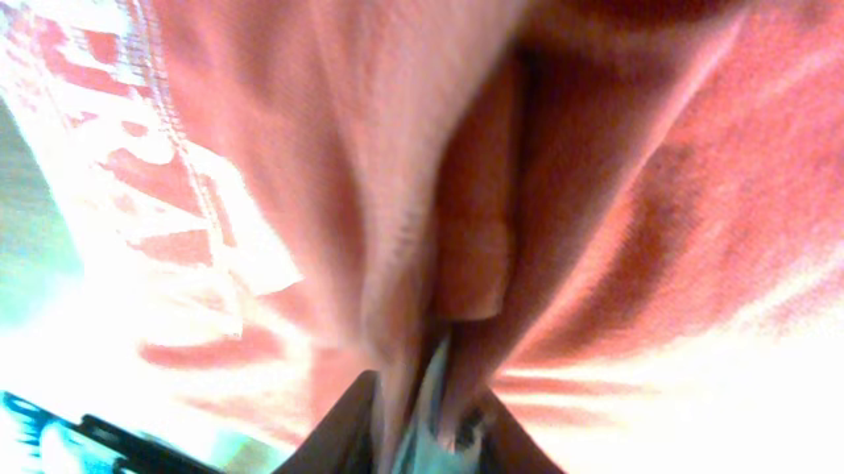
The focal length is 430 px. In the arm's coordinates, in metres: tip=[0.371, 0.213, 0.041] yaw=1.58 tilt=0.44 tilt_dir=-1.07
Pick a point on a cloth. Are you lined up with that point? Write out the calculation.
Cloth: pixel (182, 100)
Going straight down, the gripper lands at: (459, 305)
Error right in the image ≈ -0.104 m
Error up in the image ≈ 0.038 m
Image right, in the arm's axes = (cos(yaw), sin(yaw)) = (cos(1.58), sin(1.58)) = (-0.009, 1.000)
Image up, in the arm's axes = (-sin(yaw), cos(yaw)) = (-1.000, -0.009)
Move = error right × image right + error up × image up = -0.104 × (-0.009, 1.000) + 0.038 × (-1.000, -0.009) = (-0.037, -0.104) m
Goal = tip + move = (0.371, 0.213) + (-0.037, -0.104) = (0.334, 0.109) m
Length of the move = √((-0.037)² + (-0.104)²) = 0.110 m
Lined up (within 0.02 m)? 0.110 ≥ 0.02, so no
